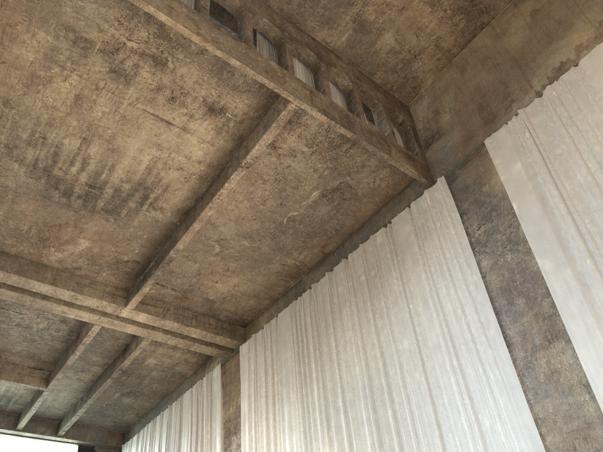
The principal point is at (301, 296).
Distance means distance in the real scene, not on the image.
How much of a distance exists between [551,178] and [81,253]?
10085 mm

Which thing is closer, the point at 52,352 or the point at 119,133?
the point at 119,133

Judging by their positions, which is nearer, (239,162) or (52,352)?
(239,162)

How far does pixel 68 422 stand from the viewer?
18684mm

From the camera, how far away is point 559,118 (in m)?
8.48

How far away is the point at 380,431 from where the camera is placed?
9607 millimetres

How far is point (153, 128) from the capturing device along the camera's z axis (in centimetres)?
968

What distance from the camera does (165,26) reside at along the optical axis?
26.9 feet

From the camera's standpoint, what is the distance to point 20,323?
14.4m

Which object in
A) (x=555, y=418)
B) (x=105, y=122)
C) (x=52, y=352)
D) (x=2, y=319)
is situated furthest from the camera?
(x=52, y=352)

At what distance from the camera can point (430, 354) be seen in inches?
363

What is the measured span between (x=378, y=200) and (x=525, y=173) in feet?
11.9

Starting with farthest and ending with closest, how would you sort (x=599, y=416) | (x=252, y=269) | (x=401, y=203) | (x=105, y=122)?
(x=252, y=269), (x=401, y=203), (x=105, y=122), (x=599, y=416)

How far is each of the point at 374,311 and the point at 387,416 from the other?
2.25 meters

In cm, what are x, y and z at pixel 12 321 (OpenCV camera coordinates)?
(-795, 69, 1424)

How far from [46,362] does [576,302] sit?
1491 cm

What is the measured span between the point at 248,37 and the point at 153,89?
6.14 ft

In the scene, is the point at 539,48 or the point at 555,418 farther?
the point at 539,48

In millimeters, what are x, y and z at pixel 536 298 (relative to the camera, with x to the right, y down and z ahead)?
(3642, 43, 8033)

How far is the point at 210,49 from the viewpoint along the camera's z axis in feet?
26.2

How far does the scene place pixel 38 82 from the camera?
8780 mm

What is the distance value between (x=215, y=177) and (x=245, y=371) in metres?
5.78

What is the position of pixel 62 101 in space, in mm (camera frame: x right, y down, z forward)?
(-4206, -3418, 9093)
